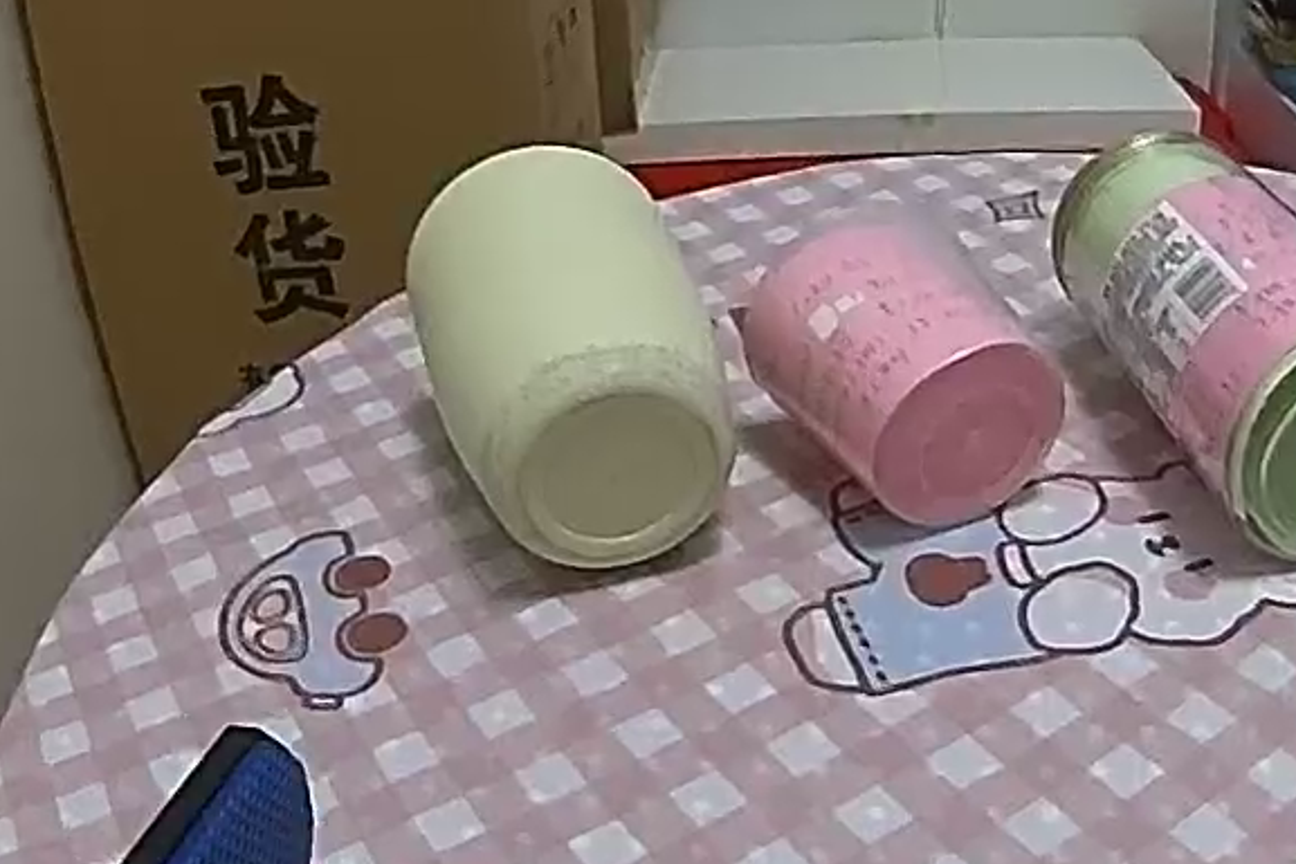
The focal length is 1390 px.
**Question:** What width must the gripper clear to close on the pink cup @ <888, 351>?
A) 9.3 centimeters
B) 5.6 centimeters
**Answer:** B

**Question:** How long is the pink cup @ <888, 351> in actual size?
A) 15.4 centimeters
B) 8.5 centimeters
**Answer:** B

